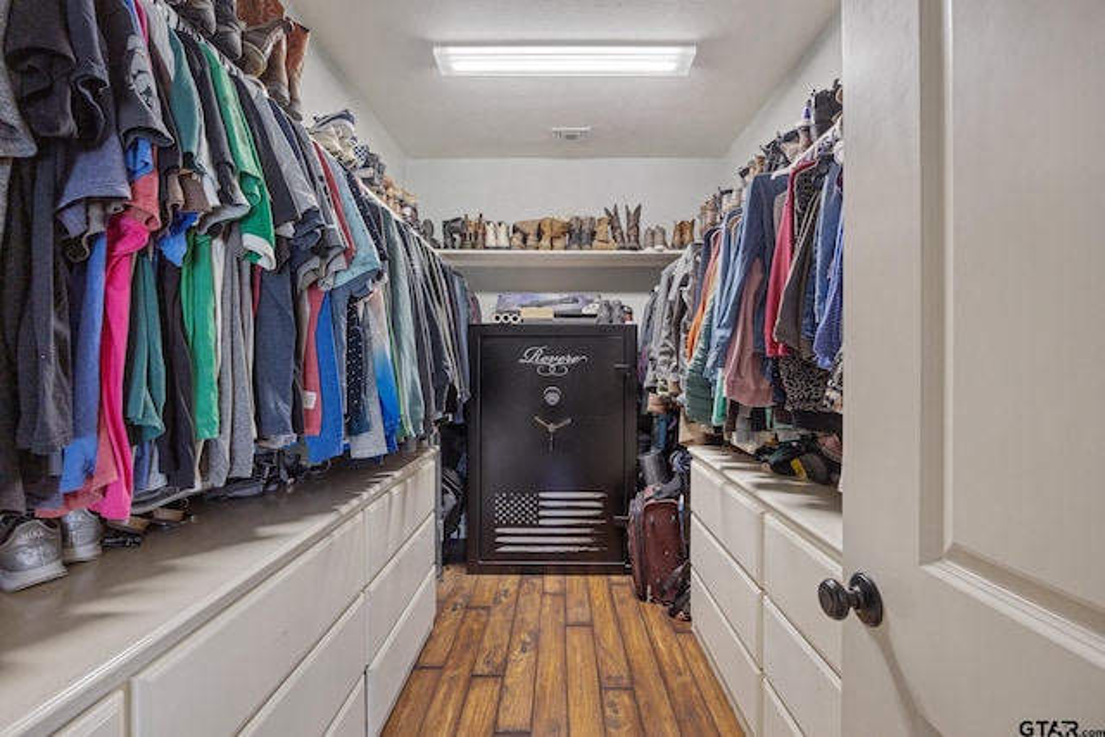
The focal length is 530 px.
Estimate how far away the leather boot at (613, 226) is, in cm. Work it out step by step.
Endpoints: (608, 207), (620, 249)
Real span ≈ 26.8 cm
Span in the image = √((620 − 608)² + (249 − 207)²) = 44 px
Distance from the camera = focal length × real span / span in the image = 530 × 26.8 / 44 = 322.8 cm
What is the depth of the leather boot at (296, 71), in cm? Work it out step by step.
Endpoints: (299, 23), (290, 114)
Real span ≈ 23.6 cm
Span in the image = √((299 − 290)² + (114 − 23)²) = 91 px
Distance from the camera = focal length × real span / span in the image = 530 × 23.6 / 91 = 137.5 cm
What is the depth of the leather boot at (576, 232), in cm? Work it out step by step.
Endpoints: (575, 216), (575, 249)
Real span ≈ 20.2 cm
Span in the image = 249 − 216 = 33 px
Distance from the camera = focal length × real span / span in the image = 530 × 20.2 / 33 = 324.4 cm
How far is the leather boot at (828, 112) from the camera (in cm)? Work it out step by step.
Endpoints: (838, 80), (815, 138)
Real span ≈ 16.5 cm
Span in the image = √((838 − 815)² + (138 − 80)²) = 62 px
Distance from the camera = focal length × real span / span in the image = 530 × 16.5 / 62 = 141.0 cm
